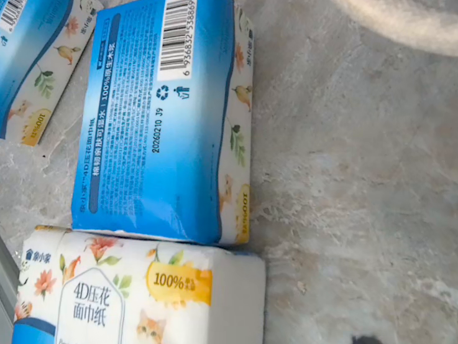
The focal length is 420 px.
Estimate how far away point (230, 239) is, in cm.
23.1
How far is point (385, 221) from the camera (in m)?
0.216
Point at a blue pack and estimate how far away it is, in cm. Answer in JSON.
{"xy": [168, 104], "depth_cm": 22.8}
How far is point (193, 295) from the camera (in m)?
0.195
